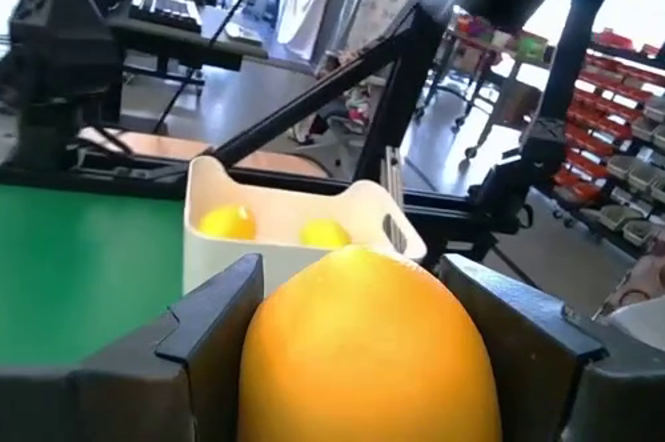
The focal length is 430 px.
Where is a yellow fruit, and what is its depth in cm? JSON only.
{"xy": [367, 370], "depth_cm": 6.7}
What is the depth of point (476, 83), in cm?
413.7
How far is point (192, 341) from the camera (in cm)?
6.4
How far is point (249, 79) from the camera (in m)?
4.100
